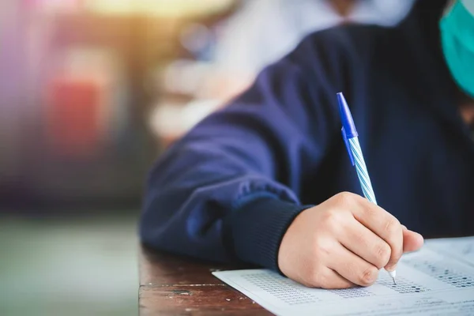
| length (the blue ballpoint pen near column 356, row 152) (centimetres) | 14.5 |
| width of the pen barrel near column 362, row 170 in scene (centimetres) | 0.7 |
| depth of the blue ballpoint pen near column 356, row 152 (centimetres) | 69.3 |
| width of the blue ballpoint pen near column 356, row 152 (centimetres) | 0.9 |
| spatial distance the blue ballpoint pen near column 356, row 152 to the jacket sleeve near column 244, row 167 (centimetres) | 16.6 |
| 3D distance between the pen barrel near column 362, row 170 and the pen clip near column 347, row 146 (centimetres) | 2.2 |
